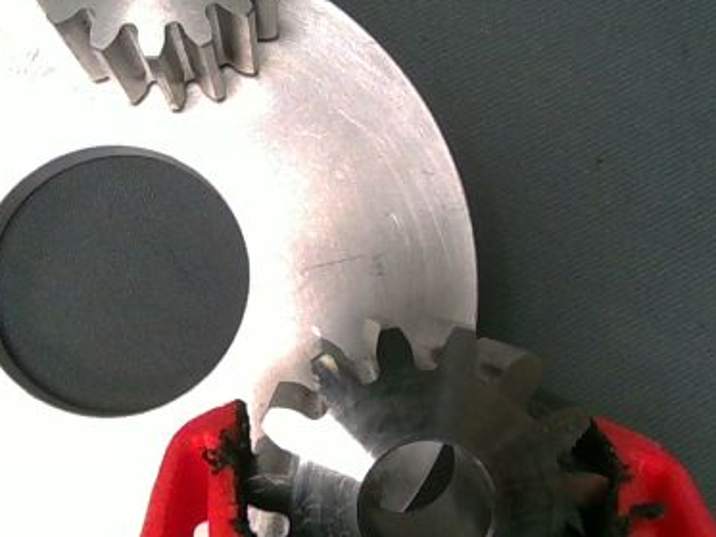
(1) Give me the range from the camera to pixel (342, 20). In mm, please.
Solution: The distance from the camera to pixel (342, 20) is 145 mm.
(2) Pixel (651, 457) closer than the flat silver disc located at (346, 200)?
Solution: yes
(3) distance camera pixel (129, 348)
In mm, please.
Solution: In camera coordinates, pixel (129, 348) has a depth of 141 mm.
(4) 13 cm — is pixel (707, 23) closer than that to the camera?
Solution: no
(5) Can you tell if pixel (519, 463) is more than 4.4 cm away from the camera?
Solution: yes
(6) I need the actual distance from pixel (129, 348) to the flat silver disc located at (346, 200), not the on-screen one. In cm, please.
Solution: The direct distance between pixel (129, 348) and the flat silver disc located at (346, 200) works out to 5.0 cm.
